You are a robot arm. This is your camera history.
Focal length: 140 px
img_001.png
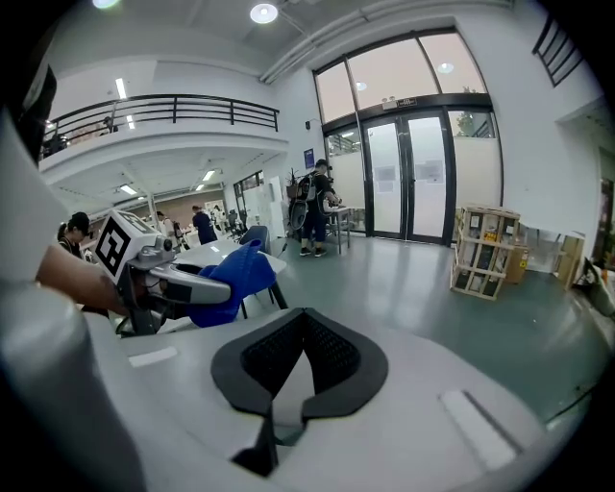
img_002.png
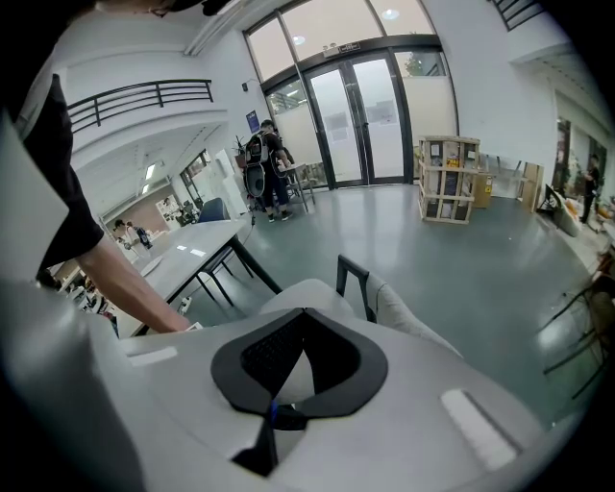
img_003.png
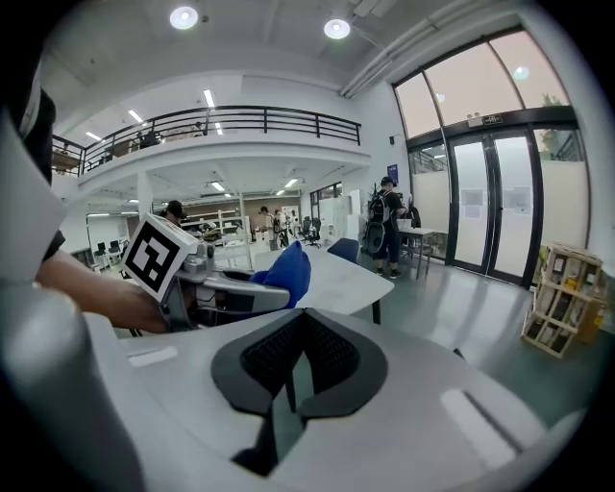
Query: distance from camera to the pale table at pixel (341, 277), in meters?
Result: About 0.82 m
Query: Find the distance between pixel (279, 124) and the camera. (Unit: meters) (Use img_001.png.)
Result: About 3.50 m
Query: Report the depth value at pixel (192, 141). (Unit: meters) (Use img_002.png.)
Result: About 3.32 m
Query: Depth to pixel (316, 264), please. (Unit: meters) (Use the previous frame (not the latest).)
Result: About 1.35 m
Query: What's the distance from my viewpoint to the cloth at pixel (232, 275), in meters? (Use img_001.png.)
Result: About 0.16 m
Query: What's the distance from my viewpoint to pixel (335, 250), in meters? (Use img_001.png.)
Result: About 2.65 m
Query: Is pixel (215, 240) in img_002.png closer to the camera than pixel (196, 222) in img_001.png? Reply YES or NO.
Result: YES
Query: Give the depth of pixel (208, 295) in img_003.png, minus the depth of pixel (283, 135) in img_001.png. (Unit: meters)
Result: -3.35 m
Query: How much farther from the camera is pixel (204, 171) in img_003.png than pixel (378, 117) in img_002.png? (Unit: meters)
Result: 1.18 m
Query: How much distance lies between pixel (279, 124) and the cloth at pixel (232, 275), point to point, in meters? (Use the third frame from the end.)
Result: About 4.84 m
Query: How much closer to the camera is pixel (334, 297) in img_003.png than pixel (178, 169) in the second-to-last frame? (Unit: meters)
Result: 3.38 m
